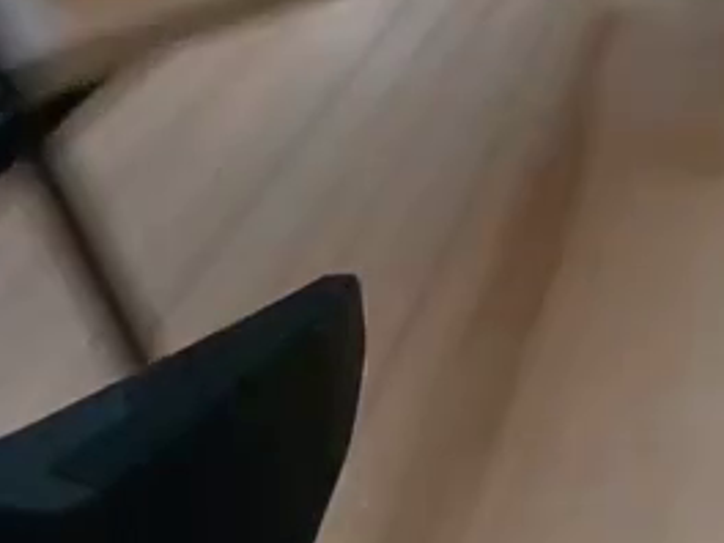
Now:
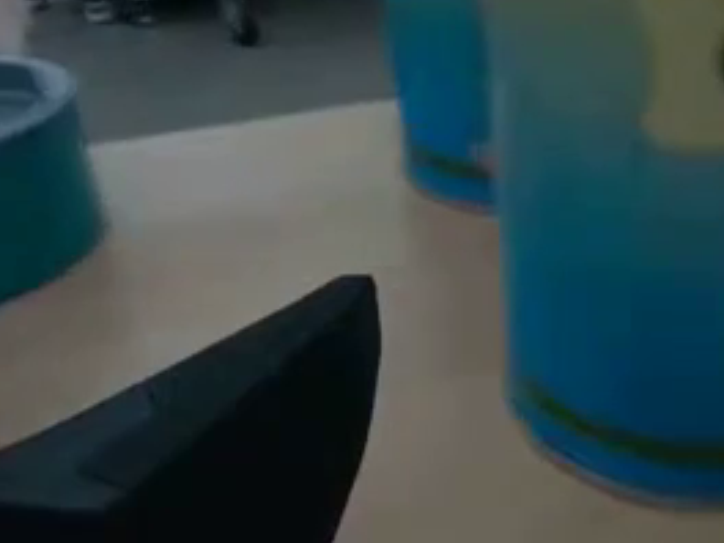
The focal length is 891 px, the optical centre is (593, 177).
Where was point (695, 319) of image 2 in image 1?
out of view
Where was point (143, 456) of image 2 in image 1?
on the gripper
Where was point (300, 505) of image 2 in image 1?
on the gripper
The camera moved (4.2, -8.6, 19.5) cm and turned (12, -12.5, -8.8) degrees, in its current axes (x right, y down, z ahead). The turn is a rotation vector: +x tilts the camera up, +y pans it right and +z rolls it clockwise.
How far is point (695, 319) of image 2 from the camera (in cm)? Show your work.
Same point in image 1: out of view, so can't triangulate
Depth by eye ≈ 11.5 cm
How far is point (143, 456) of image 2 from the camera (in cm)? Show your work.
Same point in image 1: it moves with the camera, so can't triangulate
Depth by eye ≈ 6.2 cm
